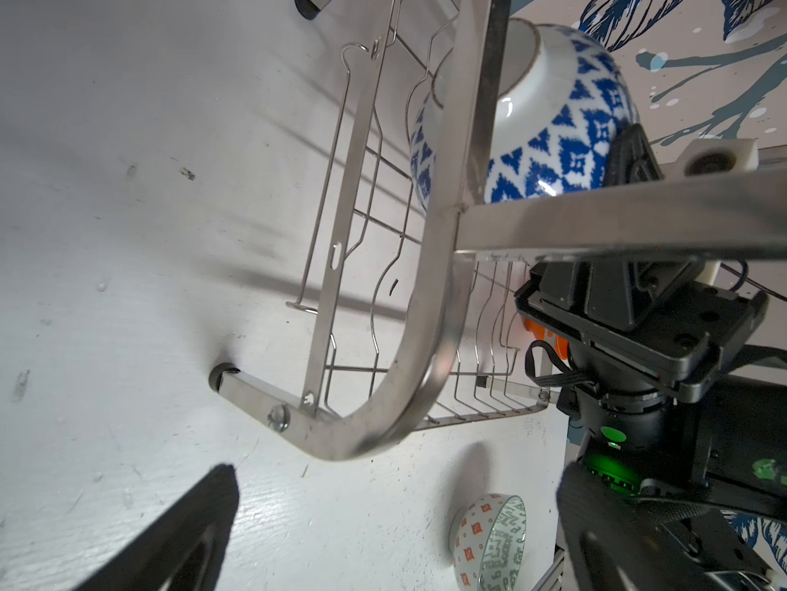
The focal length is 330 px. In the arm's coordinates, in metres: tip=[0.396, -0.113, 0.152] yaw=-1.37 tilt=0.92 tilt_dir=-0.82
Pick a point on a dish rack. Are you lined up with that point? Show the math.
Dish rack: pixel (759, 214)
Where the gripper would land, going straight down: (309, 435)
Gap right in the image ≈ 0.009 m
Gap up in the image ≈ 0.063 m
Image right, in the arm's axes = (cos(yaw), sin(yaw)) = (cos(-1.37), sin(-1.37)) = (0.199, -0.980)
Image up, in the arm's axes = (-sin(yaw), cos(yaw)) = (0.980, 0.199)
Move = gap right * image right + gap up * image up = 0.009 * (0.199, -0.980) + 0.063 * (0.980, 0.199) = (0.064, 0.004) m
Goal = tip + move = (0.396, -0.113) + (0.064, 0.004) = (0.460, -0.109) m
Length of the move = sqrt(0.064^2 + 0.004^2) = 0.064 m
Lined up (within 0.02 m)? 0.064 >= 0.02, so no
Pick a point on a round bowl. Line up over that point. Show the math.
Round bowl: pixel (566, 107)
Where the gripper would land, going straight down: (309, 435)
Gap right in the image ≈ 0.076 m
Gap up in the image ≈ 0.115 m
Image right, in the arm's axes = (cos(yaw), sin(yaw)) = (cos(-1.37), sin(-1.37)) = (0.199, -0.980)
Image up, in the arm's axes = (-sin(yaw), cos(yaw)) = (0.980, 0.199)
Move = gap right * image right + gap up * image up = 0.076 * (0.199, -0.980) + 0.115 * (0.980, 0.199) = (0.128, -0.052) m
Goal = tip + move = (0.396, -0.113) + (0.128, -0.052) = (0.524, -0.165) m
Length of the move = sqrt(0.128^2 + (-0.052)^2) = 0.138 m
Lined up already (within 0.02 m)? 0.138 >= 0.02, so no
